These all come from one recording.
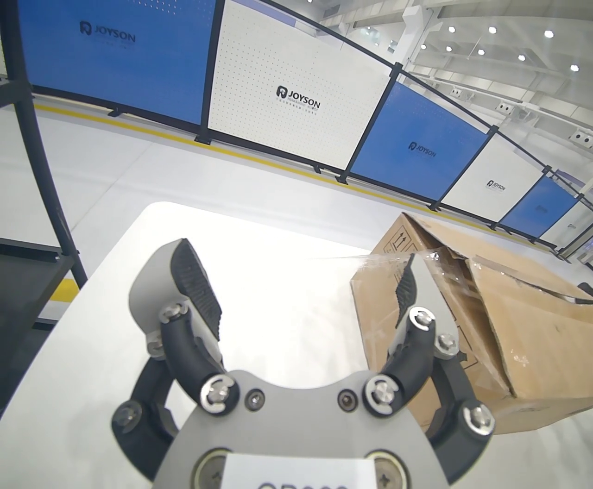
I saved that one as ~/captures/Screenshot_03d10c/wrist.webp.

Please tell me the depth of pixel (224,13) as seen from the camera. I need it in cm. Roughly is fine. 146 cm
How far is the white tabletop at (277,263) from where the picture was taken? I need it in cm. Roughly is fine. 38 cm
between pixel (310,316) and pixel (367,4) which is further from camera pixel (367,4)
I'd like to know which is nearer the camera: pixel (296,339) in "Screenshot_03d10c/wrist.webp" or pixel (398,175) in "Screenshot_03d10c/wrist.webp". pixel (296,339) in "Screenshot_03d10c/wrist.webp"
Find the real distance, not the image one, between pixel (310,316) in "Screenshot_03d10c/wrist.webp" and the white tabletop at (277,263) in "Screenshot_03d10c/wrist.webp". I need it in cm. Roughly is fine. 11 cm
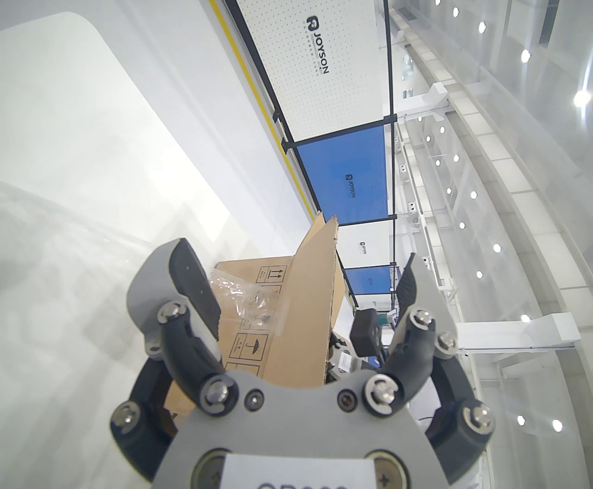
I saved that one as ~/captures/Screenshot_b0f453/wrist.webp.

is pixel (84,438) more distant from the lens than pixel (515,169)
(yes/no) no
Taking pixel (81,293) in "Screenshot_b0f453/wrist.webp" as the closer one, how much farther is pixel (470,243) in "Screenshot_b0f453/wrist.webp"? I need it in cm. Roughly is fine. 774 cm
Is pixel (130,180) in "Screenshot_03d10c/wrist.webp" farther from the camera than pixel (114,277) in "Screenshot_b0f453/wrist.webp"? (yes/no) yes
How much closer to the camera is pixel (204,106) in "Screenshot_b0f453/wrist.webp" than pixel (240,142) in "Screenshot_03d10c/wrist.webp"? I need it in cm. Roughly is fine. 83 cm
